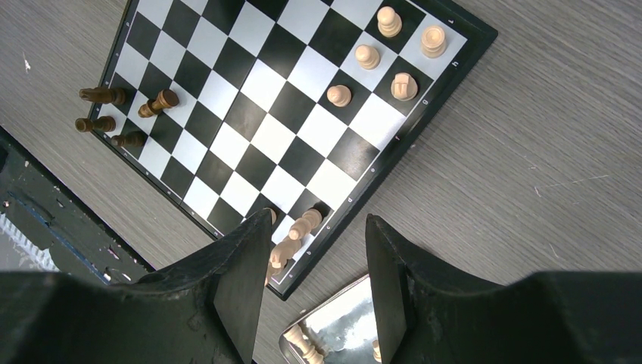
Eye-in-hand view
The point at (197, 337) vs the point at (278, 328): is the first one nearer the camera? Return JSON.

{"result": true}

What's the camera depth reading for the point at (169, 119)? Give it in cm. Return JSON.

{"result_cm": 31.2}

At what distance from the camera does the point at (369, 238) appear? Give it in cm. Return JSON.

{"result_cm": 12.9}

Quick check: how far is the point at (369, 238) from the point at (197, 337)? Give it in cm. Return JSON.

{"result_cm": 7.8}

Judging from the image, how far is the point at (169, 119) from the point at (247, 192)? Give it in cm. Return JSON.

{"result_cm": 10.4}

Now find how far the point at (599, 114) is from the point at (278, 328). Give it in cm. Return JSON.

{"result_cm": 33.2}

Of the point at (599, 114) and the point at (247, 192), which lies nearer to the camera? Return JSON.

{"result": "point at (599, 114)"}

what depth is the point at (429, 225) at
Give it in cm. Return JSON.

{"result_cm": 27.2}

